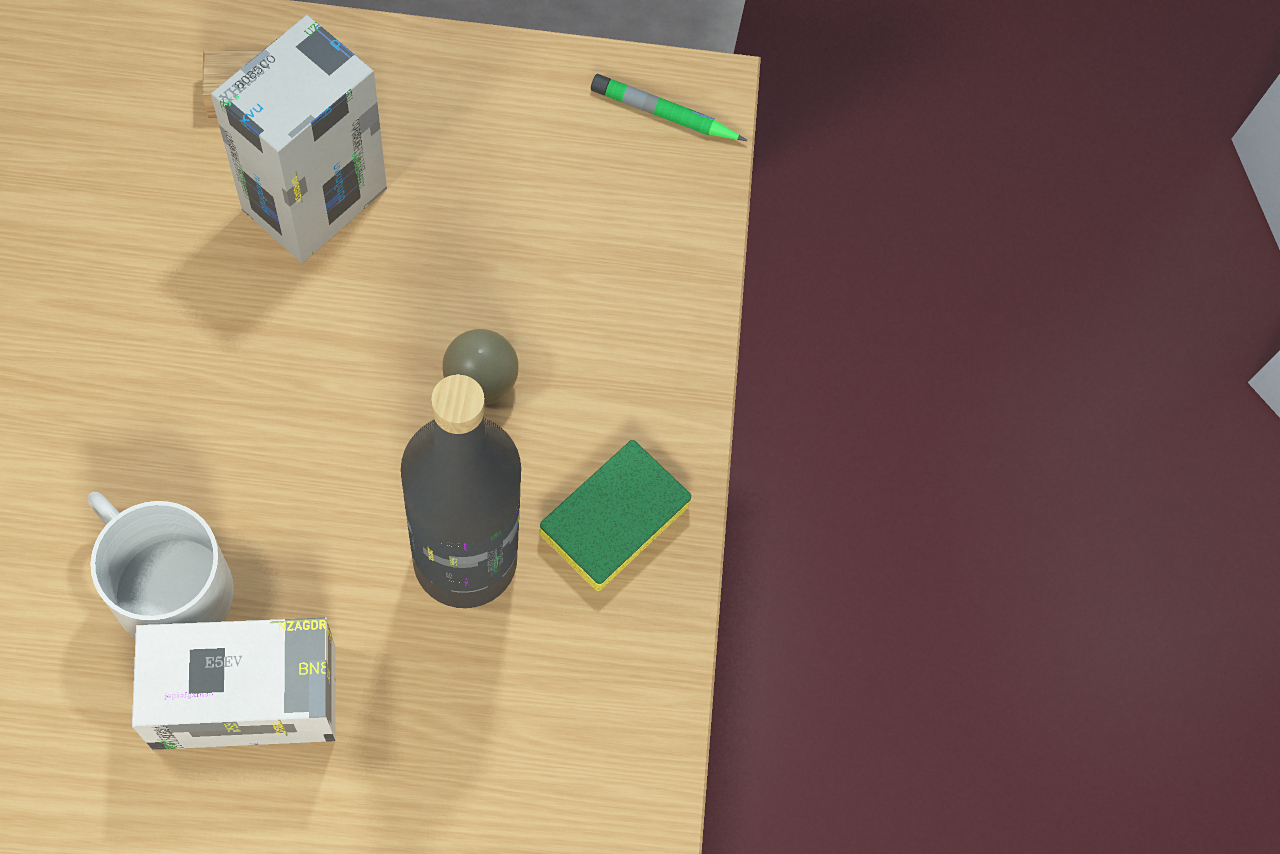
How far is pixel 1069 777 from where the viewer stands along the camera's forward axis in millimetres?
2037

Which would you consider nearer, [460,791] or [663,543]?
[460,791]

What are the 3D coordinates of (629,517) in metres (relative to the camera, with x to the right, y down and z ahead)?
(-0.008, 0.066, 1.284)

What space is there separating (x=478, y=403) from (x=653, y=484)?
30.8cm

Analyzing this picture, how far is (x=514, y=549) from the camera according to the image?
1.226 metres

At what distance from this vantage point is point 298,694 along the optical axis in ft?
3.822

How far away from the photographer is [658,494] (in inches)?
50.89

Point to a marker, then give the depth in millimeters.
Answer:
[661, 107], 1428 millimeters

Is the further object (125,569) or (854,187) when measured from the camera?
(854,187)

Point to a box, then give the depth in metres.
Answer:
(303, 137), 1.226 metres

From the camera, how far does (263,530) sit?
1.284 metres

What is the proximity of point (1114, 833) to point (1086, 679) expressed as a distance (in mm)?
180

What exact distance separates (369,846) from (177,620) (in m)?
0.202

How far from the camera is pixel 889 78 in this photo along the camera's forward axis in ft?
7.789

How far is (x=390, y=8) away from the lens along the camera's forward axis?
1937mm

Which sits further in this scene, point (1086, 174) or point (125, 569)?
point (1086, 174)

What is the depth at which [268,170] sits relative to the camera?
4.121 ft

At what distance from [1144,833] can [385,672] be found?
1.116m

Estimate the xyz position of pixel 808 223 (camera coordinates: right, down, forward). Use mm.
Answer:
(218, -263, 2282)
